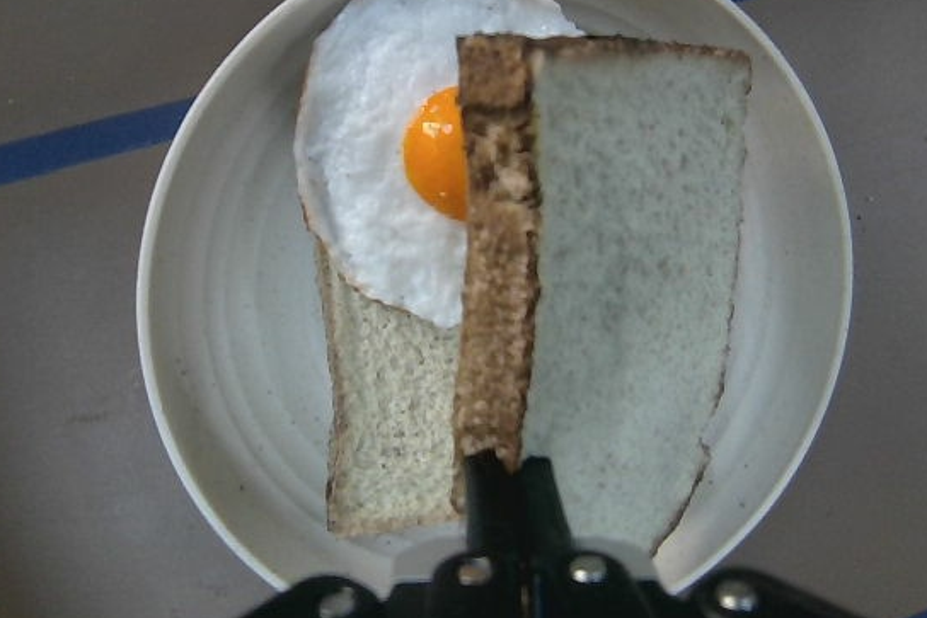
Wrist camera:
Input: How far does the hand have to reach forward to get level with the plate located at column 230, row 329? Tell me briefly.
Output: About 5.2 centimeters, forward only.
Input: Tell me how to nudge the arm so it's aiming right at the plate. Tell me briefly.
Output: The offset is 6.9 centimeters left and 2.3 centimeters up.
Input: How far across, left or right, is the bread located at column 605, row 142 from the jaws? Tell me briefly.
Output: About 1.8 centimeters right.
